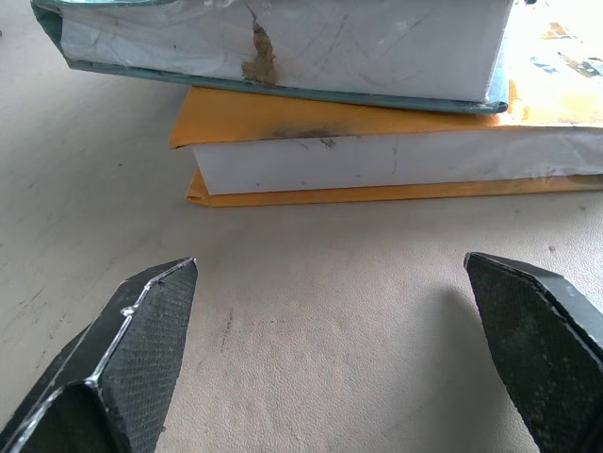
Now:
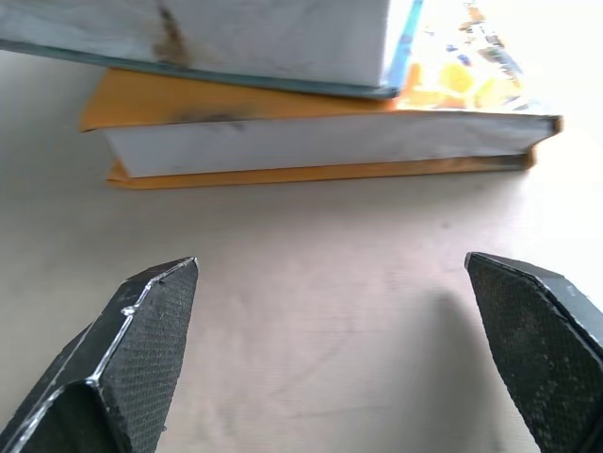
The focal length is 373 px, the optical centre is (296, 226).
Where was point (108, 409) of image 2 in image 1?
on the gripper
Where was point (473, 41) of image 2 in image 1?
[565, 57]
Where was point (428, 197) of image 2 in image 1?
[524, 218]
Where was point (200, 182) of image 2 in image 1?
[281, 200]
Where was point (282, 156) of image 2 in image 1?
[369, 174]
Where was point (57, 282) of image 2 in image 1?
hidden
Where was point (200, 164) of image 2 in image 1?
[283, 182]
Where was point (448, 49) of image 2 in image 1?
[540, 63]
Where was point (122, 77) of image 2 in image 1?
[206, 95]
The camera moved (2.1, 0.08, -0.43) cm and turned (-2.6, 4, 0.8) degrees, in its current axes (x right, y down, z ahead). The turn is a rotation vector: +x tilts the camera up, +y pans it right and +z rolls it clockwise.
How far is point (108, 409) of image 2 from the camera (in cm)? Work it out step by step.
Match in image 1: it moves with the camera, so can't triangulate
Depth ≈ 5.7 cm
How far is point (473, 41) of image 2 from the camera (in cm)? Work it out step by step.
Match in image 1: (565, 57)
Lens distortion: small
With the camera's turn undone = (565, 57) rotated by (2.6, -4, -0.8) degrees = (530, 41)
Shift in x = 530 - 473 = 57 px
Pixels from centre = 530 - 296 = 234 px
Depth = (focal length · move right - pixels from centre · move ahead) / shift = (373 · 2.1 - 234 · (-0.43)) / 57 = (783.3 - (-100.62)) / 57 = 883.92 / 57 = 15.5 cm
